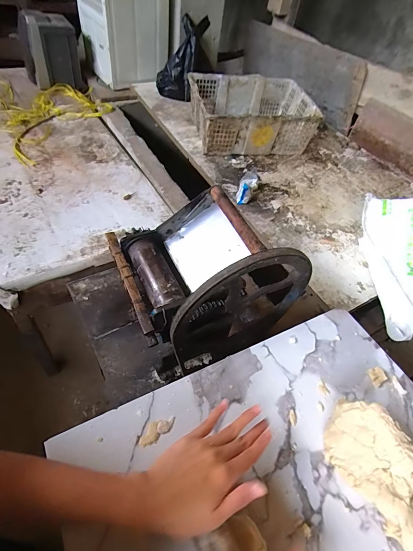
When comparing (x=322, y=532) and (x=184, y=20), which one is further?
(x=184, y=20)

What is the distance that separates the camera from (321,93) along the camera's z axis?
4.956ft

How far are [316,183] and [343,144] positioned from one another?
1.222 ft

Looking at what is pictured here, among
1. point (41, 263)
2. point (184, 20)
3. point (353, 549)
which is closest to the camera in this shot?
point (353, 549)

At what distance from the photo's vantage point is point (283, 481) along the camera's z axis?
1.216 ft

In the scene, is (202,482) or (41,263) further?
(41,263)

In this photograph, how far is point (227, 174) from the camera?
1143 mm

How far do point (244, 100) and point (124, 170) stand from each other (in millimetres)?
645

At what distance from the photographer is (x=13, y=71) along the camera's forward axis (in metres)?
1.475

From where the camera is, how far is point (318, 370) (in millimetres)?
470

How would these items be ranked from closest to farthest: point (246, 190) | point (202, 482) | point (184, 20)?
point (202, 482), point (246, 190), point (184, 20)

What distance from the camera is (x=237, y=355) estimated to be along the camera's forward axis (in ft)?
1.545

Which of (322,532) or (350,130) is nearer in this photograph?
(322,532)

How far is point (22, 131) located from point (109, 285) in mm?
842

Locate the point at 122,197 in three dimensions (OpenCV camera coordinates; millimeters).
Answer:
(-279, -259, 1031)

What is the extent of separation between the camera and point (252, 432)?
369 mm

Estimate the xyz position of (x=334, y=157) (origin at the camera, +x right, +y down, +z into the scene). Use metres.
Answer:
(0.543, -0.500, 1.319)

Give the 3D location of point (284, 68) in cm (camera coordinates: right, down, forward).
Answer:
(41.5, -109.6, 165.1)

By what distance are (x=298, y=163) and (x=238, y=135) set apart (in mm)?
278

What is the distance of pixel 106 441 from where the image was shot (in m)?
0.379

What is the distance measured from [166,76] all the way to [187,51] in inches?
5.37

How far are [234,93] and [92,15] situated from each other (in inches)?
26.99

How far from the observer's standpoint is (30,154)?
110.9cm
